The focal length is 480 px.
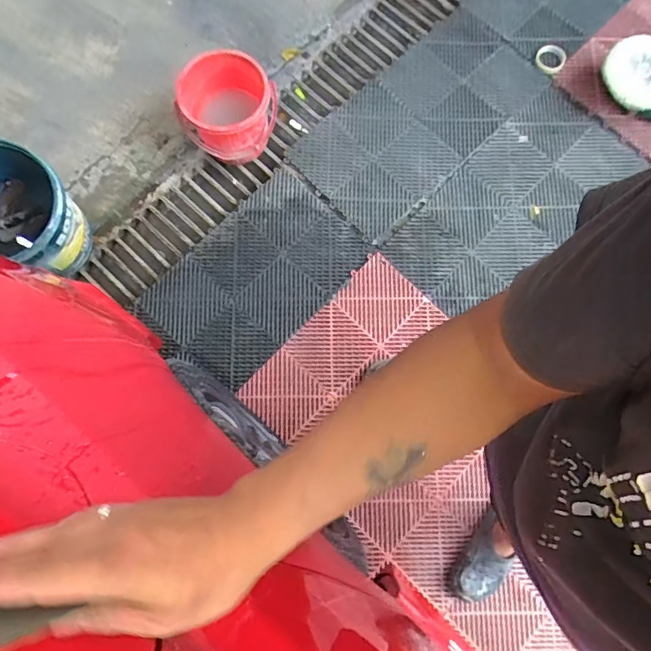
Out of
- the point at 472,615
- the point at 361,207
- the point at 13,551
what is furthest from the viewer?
the point at 361,207

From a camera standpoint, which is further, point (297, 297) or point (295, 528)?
point (297, 297)

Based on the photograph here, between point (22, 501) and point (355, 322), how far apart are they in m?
1.07

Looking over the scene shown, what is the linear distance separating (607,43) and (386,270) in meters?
1.15

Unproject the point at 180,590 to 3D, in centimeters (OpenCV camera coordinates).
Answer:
(-8.7, 15.9, 29.0)

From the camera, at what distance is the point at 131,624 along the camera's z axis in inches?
11.30

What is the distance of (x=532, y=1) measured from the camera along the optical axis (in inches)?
66.15

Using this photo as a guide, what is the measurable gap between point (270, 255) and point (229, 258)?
120 millimetres

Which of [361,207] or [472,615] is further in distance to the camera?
[361,207]

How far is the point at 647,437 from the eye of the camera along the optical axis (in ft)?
0.79

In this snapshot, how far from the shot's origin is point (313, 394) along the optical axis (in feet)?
4.42

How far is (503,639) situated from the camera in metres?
1.26

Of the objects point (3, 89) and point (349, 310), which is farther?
point (3, 89)

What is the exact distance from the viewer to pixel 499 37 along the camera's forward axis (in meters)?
1.63

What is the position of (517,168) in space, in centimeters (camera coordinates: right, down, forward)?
(60.1, -49.2, 151.0)

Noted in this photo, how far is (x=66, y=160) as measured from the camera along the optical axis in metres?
1.53

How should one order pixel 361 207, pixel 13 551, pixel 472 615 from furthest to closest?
1. pixel 361 207
2. pixel 472 615
3. pixel 13 551

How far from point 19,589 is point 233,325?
114.3 cm

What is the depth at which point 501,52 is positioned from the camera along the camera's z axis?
1.62 metres

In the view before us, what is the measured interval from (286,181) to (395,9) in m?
0.85

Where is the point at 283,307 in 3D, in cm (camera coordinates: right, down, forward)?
(-12.0, -5.3, 138.8)

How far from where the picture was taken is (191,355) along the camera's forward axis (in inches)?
54.38

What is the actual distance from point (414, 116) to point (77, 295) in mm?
1173
